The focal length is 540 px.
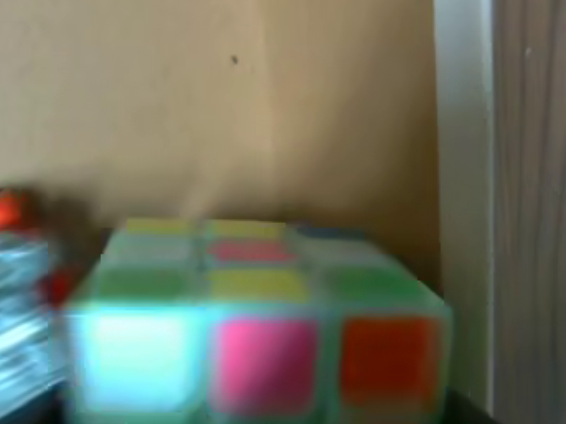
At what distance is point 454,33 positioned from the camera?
0.340ft

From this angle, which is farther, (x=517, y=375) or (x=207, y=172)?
(x=517, y=375)

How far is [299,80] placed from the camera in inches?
7.14

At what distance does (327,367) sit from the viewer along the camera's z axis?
0.081 meters

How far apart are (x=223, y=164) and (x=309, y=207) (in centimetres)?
3.3

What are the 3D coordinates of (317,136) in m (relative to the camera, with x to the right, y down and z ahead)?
(0.011, -0.024, 0.172)

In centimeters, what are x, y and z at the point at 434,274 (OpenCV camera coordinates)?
(3.2, 1.4, 11.6)

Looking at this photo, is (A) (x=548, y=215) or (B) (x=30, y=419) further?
(A) (x=548, y=215)

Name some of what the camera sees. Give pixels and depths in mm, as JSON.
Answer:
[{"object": "colour cube", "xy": [259, 368], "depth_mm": 79}]

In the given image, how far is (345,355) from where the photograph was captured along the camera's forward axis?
81mm

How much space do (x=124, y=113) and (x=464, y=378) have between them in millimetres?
125

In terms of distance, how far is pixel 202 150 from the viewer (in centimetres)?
18.2

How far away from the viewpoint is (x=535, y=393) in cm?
26.5

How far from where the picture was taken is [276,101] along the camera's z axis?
0.189 m

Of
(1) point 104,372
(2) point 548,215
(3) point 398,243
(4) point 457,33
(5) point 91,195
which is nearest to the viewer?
(1) point 104,372

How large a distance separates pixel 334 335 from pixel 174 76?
122 millimetres

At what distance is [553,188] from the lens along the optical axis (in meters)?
0.251

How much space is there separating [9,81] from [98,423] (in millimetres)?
120
